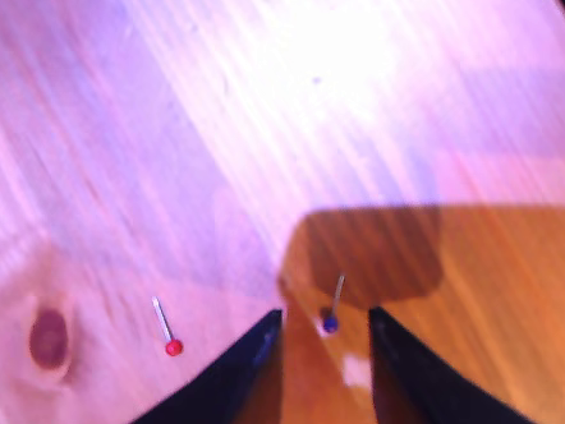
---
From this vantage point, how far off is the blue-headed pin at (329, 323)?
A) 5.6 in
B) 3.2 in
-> A) 5.6 in
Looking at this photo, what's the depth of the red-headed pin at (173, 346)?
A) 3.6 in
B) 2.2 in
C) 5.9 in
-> C) 5.9 in
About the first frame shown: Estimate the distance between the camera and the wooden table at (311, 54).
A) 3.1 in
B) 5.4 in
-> B) 5.4 in
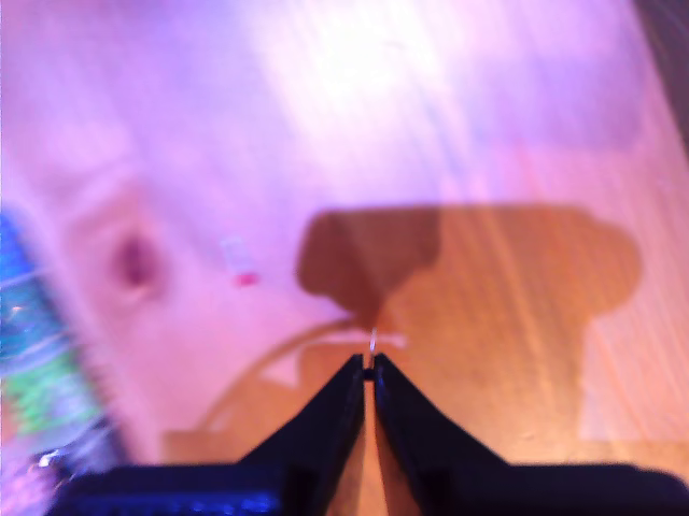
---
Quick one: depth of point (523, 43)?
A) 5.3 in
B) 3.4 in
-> A) 5.3 in
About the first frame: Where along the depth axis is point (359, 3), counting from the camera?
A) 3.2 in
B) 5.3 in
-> B) 5.3 in
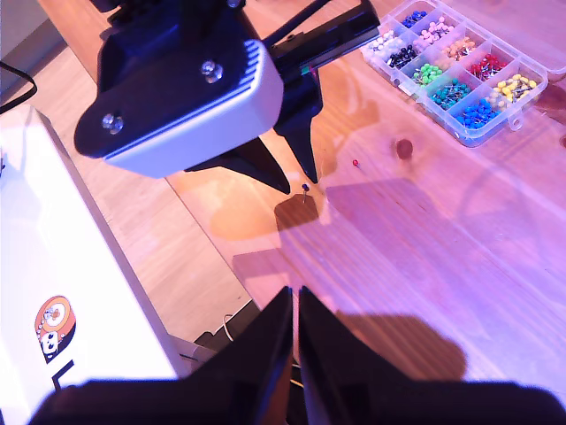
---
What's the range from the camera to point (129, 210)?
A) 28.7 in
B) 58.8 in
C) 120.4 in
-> B) 58.8 in
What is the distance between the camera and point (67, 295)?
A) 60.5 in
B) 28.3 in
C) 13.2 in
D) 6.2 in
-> C) 13.2 in
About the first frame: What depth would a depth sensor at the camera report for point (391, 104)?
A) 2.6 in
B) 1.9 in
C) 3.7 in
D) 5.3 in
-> D) 5.3 in
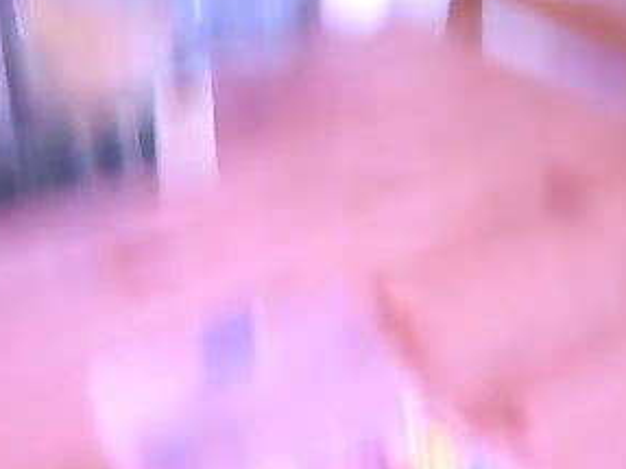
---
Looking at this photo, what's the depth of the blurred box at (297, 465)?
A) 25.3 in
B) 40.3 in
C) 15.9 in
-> C) 15.9 in
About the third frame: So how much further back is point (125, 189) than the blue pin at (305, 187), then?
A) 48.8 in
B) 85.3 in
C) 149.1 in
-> A) 48.8 in
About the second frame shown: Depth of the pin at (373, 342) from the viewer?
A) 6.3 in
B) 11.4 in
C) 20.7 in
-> A) 6.3 in
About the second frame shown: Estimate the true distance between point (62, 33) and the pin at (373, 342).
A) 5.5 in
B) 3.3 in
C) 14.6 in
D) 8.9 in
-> A) 5.5 in
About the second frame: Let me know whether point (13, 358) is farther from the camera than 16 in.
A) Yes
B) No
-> B) No
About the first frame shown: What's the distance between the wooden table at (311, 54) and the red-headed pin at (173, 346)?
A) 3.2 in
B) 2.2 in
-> A) 3.2 in
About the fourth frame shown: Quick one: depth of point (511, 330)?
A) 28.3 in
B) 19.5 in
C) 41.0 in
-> B) 19.5 in
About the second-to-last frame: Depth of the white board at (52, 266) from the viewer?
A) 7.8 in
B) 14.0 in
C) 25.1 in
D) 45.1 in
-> B) 14.0 in
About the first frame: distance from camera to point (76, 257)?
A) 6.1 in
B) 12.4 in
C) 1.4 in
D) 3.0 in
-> A) 6.1 in
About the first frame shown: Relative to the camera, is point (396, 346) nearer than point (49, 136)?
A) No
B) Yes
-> B) Yes
